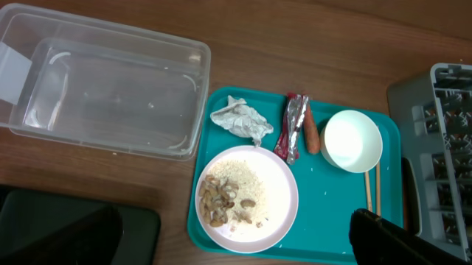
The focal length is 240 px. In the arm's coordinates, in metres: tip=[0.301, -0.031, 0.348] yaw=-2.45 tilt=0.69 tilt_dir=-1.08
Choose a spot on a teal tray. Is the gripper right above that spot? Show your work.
Teal tray: pixel (332, 188)
Where the gripper would land: (203, 193)
Error right in the picture ≈ 0.251 m
Error up in the picture ≈ 0.012 m
Picture right, in the arm's axes = (cos(yaw), sin(yaw)) = (cos(-2.45), sin(-2.45)) = (-0.770, -0.638)
Picture up, in the arm's axes = (-sin(yaw), cos(yaw)) = (0.638, -0.770)
Move = error right × picture right + error up × picture up = 0.251 × (-0.770, -0.638) + 0.012 × (0.638, -0.770) = (-0.186, -0.169) m
Goal = tip + move = (0.301, -0.031) + (-0.186, -0.169) = (0.115, -0.200) m
Length of the move = √((-0.186)² + (-0.169)²) = 0.251 m
Lined up (within 0.02 m)? 0.251 ≥ 0.02, so no
